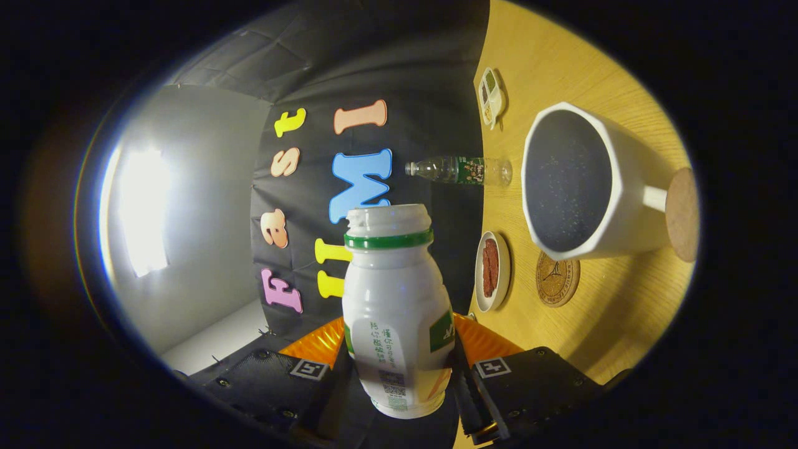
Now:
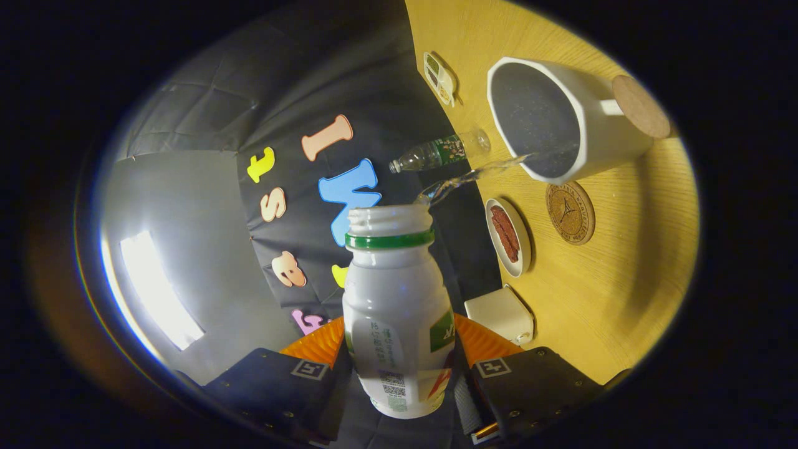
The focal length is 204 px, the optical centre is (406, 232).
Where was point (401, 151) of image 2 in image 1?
[423, 155]
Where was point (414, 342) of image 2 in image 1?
moved
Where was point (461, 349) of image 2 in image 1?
on the gripper
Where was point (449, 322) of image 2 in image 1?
on the gripper
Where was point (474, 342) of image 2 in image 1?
on the gripper
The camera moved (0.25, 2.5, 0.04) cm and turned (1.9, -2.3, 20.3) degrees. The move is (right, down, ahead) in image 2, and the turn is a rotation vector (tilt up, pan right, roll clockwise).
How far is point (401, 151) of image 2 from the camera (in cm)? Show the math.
In image 1: (423, 155)
Lens distortion: too large to triangulate
Depth ≈ 64.6 cm
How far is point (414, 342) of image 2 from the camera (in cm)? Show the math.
In image 1: it moved, so can't triangulate
Depth ≈ 7.5 cm
